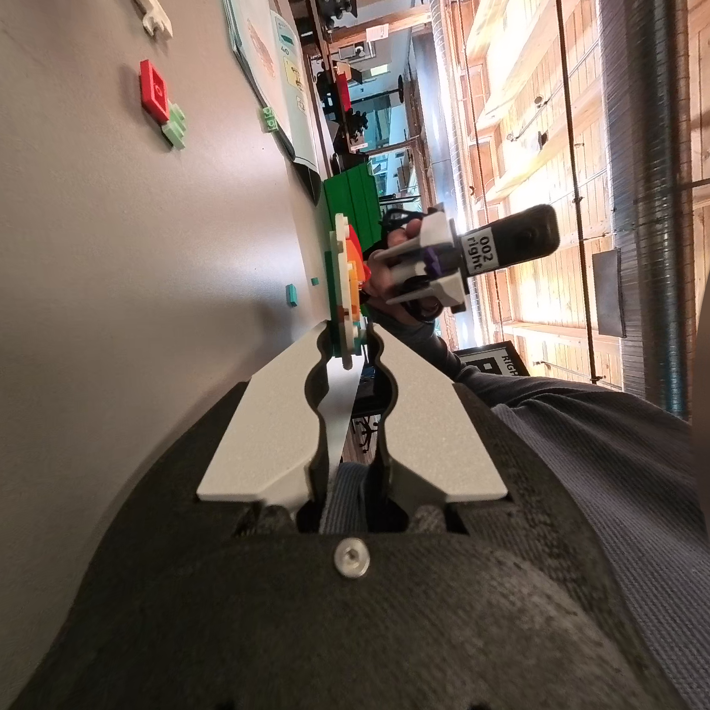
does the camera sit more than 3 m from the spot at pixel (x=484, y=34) yes
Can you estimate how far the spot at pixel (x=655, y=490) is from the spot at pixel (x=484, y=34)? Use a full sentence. The Euclidean distance from the spot at pixel (x=484, y=34) to the spot at pixel (x=655, y=490) measures 7.16 m.
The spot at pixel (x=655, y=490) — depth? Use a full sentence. Looking through the camera, the spot at pixel (x=655, y=490) is about 0.20 m away.
